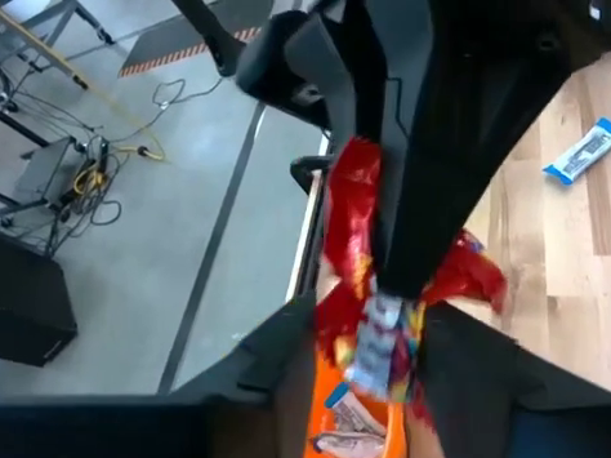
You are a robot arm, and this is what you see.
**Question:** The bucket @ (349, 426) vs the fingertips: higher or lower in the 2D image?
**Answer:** lower

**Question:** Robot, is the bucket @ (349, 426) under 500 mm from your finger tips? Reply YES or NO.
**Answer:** YES

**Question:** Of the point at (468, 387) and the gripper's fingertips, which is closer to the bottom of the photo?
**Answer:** the point at (468, 387)

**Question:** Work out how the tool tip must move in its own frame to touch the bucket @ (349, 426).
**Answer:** 12 mm right; 266 mm down; 231 mm forward

